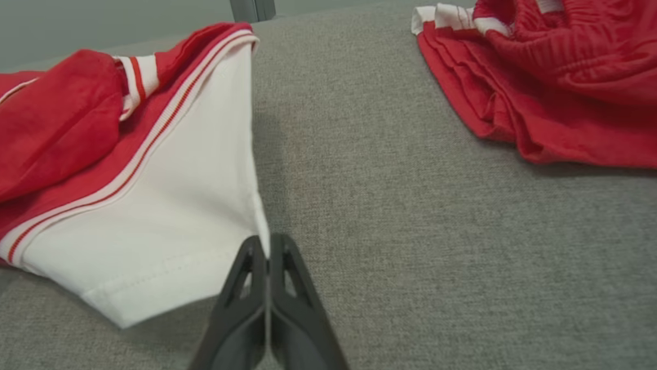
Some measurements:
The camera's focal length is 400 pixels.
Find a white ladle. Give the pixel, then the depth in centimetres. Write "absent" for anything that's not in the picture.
absent

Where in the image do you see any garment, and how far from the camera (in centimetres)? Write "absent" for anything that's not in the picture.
156,216, 15.8 cm

